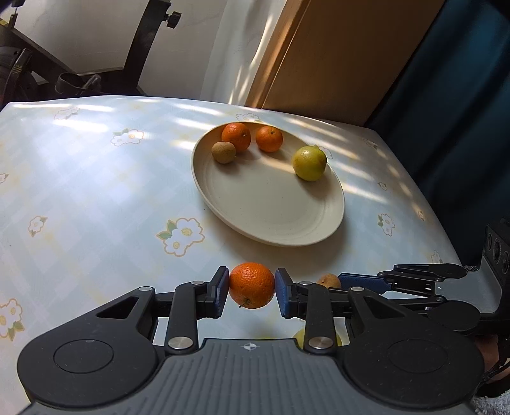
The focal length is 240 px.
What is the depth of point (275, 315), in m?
0.210
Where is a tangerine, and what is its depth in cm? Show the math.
Position in the image: (252, 281)
Endpoints: (251, 262), (251, 308)
Apparent size = 308 - 262 = 46 px
Physical size ≈ 3.0 cm
Depth = focal length × physical size / apparent size = 240 × 3.0 / 46 = 15.7 cm
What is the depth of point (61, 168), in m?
0.216
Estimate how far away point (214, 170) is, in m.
0.281
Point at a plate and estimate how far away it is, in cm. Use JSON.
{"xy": [257, 193], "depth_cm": 28.4}
